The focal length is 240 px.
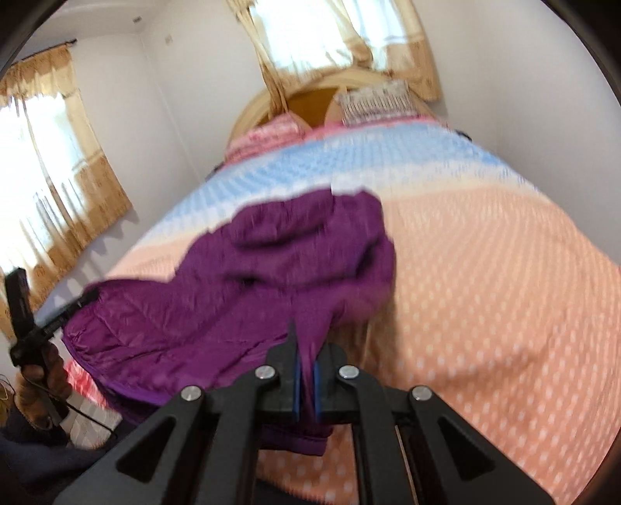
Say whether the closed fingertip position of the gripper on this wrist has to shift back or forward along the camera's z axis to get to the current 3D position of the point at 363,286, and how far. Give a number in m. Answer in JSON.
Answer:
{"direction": "forward", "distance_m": 0.148}

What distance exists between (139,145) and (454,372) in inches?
98.90

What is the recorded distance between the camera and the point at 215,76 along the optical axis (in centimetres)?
158.0

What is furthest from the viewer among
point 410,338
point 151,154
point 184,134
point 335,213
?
point 184,134

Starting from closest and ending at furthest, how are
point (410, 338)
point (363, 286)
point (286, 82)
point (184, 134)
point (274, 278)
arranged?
point (410, 338) < point (363, 286) < point (274, 278) < point (286, 82) < point (184, 134)

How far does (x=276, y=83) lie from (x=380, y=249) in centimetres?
190.6

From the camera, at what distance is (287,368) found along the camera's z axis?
0.273 feet

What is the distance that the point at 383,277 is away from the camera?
0.945 ft

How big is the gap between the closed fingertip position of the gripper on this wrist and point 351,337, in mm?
143

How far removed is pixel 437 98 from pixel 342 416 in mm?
2120

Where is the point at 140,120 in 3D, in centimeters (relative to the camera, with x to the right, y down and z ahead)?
(-156.0, -138.5, 155.5)

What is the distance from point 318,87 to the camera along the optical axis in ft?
4.992

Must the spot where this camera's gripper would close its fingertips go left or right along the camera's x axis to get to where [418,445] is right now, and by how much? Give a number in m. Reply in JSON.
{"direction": "right", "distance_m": 0.033}

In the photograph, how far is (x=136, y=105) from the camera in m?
1.465

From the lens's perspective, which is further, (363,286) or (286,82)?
(286,82)

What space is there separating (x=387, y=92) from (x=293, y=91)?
29.68 inches

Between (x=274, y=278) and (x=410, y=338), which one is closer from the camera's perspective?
(x=410, y=338)

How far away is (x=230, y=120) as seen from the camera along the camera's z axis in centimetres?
187.8

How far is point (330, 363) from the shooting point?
0.290 feet

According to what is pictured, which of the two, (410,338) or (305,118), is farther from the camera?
(305,118)

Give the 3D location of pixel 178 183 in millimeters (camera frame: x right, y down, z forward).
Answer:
(-1303, -853, 2131)

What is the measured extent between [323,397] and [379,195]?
1.793 feet

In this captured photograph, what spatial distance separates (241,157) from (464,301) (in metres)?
1.664

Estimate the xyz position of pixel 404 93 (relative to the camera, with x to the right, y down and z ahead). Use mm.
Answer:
(748, -1273, 1304)

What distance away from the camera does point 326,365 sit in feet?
0.285

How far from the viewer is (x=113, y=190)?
1385 millimetres

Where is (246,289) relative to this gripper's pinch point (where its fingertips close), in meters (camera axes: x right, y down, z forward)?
(-0.084, -0.002, 0.210)
